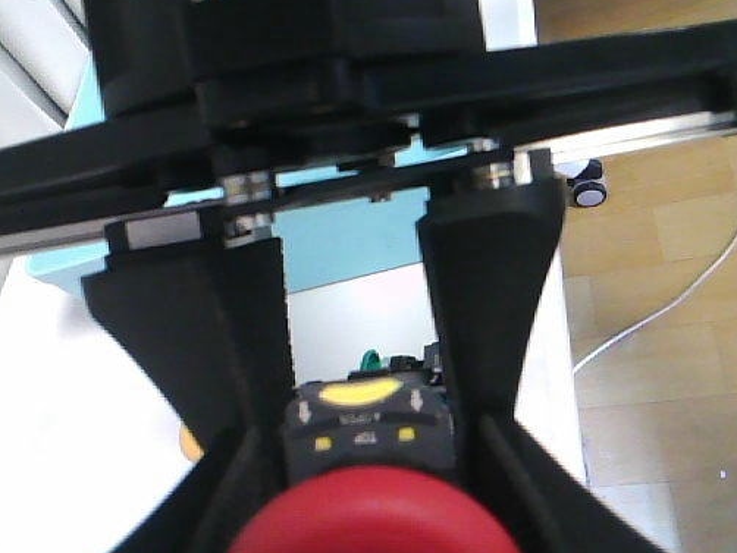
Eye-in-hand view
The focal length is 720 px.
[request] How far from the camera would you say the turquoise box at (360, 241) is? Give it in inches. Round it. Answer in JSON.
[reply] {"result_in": 18}
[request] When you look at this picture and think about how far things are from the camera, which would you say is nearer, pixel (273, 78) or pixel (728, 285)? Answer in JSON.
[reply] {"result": "pixel (273, 78)"}
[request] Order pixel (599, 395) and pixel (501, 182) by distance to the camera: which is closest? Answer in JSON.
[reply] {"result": "pixel (501, 182)"}
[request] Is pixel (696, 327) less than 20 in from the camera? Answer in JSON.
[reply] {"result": false}
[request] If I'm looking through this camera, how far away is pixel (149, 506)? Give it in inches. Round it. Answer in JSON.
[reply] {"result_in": 18}
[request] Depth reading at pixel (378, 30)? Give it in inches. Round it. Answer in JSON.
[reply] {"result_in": 4}
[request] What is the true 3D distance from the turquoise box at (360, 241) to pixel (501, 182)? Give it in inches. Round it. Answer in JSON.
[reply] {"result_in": 13}
